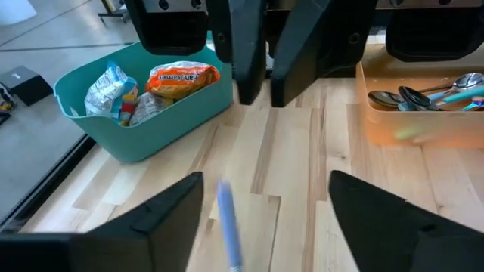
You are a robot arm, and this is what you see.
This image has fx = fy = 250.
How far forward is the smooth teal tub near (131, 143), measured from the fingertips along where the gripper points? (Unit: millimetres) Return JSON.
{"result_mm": 245}

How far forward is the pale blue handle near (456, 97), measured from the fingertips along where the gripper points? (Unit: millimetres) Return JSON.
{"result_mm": 278}

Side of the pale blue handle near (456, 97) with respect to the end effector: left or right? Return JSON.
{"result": "right"}

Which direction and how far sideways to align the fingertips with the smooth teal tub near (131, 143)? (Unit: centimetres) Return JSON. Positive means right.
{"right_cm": -17.9}

